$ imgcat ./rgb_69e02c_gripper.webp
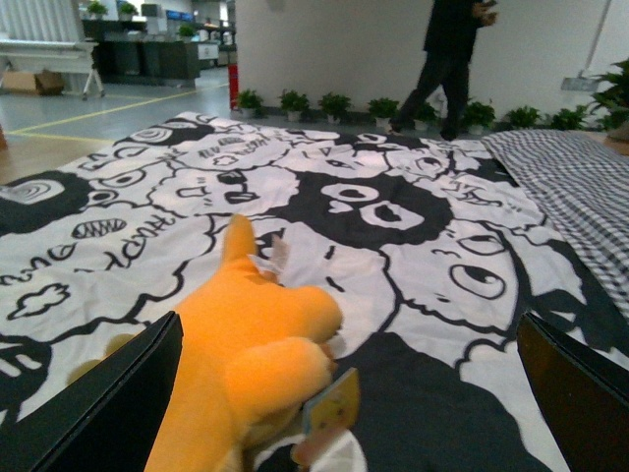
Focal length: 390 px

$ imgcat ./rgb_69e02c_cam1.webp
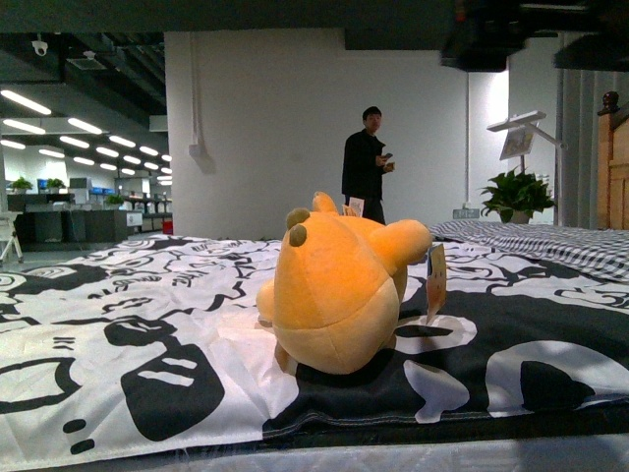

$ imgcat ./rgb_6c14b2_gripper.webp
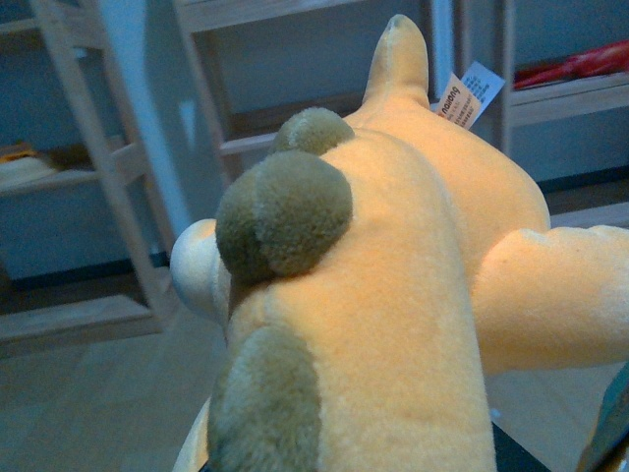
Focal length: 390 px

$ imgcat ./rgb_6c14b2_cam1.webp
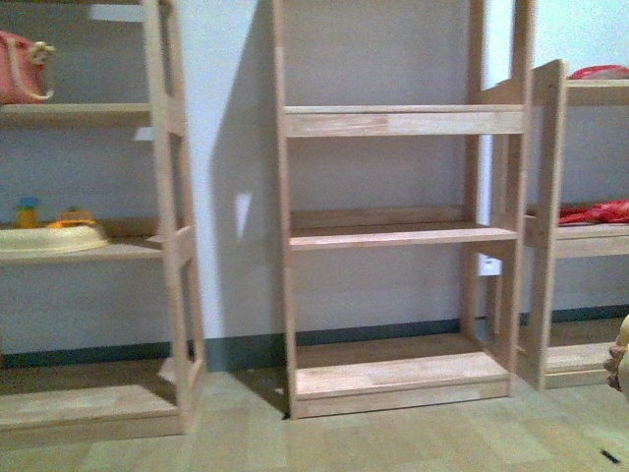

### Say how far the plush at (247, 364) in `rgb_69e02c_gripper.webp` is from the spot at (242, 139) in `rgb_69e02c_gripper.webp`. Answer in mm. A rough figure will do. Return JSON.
{"estimate_mm": 1074}

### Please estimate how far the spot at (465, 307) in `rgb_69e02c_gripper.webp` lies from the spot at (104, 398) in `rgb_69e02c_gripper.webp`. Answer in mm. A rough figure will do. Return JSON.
{"estimate_mm": 483}

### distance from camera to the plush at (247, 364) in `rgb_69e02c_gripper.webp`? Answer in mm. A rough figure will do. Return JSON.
{"estimate_mm": 257}

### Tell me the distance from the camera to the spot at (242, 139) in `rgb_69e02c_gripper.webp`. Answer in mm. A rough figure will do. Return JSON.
{"estimate_mm": 1236}

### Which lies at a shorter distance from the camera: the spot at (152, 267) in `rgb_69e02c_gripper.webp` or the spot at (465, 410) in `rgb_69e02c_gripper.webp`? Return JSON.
{"estimate": "spot at (465, 410) in `rgb_69e02c_gripper.webp`"}

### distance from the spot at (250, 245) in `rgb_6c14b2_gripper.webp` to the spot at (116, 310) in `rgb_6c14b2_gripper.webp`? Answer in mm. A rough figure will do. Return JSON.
{"estimate_mm": 1165}

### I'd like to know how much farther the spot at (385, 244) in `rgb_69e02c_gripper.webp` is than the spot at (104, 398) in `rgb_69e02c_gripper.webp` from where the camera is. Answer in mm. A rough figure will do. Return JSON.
{"estimate_mm": 570}

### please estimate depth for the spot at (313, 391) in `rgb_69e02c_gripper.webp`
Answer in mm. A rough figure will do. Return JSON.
{"estimate_mm": 259}

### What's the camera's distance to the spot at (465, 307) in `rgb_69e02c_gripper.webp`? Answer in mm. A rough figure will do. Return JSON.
{"estimate_mm": 491}

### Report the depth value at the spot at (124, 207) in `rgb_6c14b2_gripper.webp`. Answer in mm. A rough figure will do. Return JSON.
{"estimate_mm": 940}

